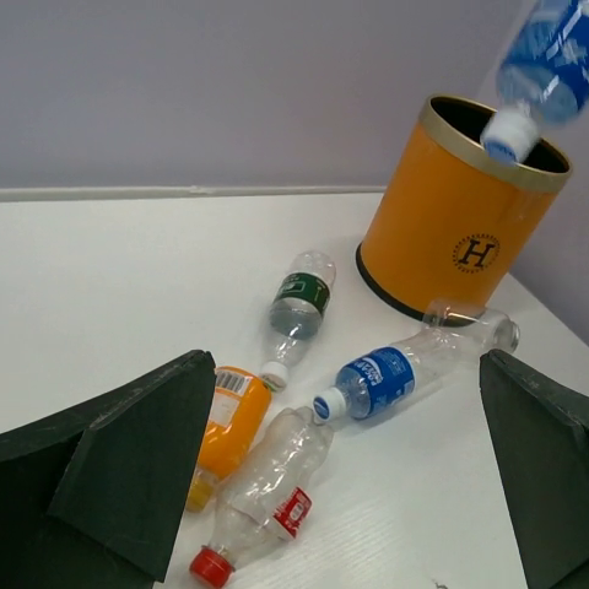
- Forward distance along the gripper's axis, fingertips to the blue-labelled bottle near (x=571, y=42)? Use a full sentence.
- Only counting the approach direction, the blue-labelled bottle near (x=571, y=42) is forward of the fingertip plane by 26.1 centimetres.
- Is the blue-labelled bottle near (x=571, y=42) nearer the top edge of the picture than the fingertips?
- Yes.
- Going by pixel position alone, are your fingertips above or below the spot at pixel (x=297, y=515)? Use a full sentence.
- In the picture, the fingertips are above the spot at pixel (x=297, y=515).
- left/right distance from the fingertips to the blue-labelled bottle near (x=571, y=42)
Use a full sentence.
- With respect to the gripper tips, the lateral displacement of the blue-labelled bottle near (x=571, y=42) is 14.8 centimetres to the right.
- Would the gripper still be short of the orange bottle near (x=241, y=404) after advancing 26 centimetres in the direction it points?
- No
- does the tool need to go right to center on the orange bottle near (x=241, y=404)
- No
